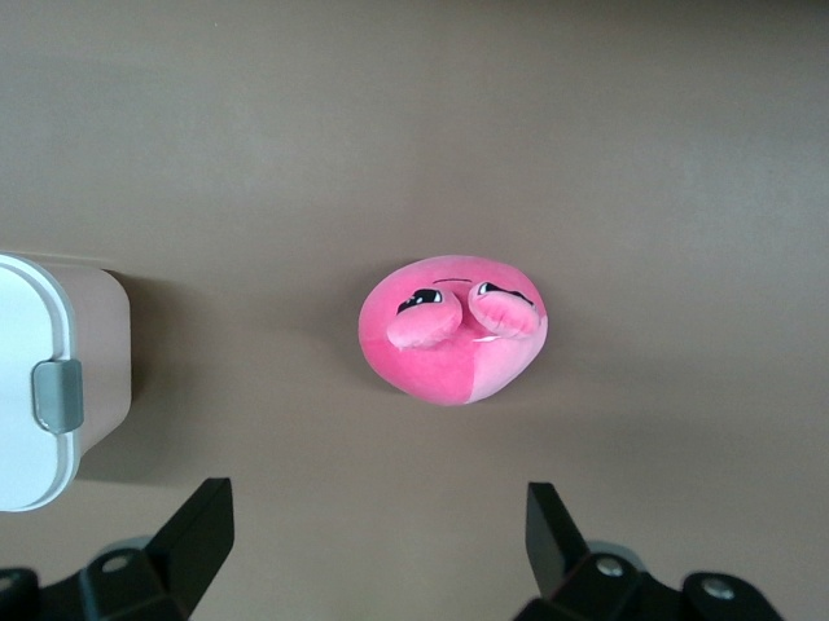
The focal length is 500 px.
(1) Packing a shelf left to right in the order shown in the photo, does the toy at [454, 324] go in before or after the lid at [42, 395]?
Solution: after
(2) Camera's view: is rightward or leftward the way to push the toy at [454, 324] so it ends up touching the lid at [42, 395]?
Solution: leftward
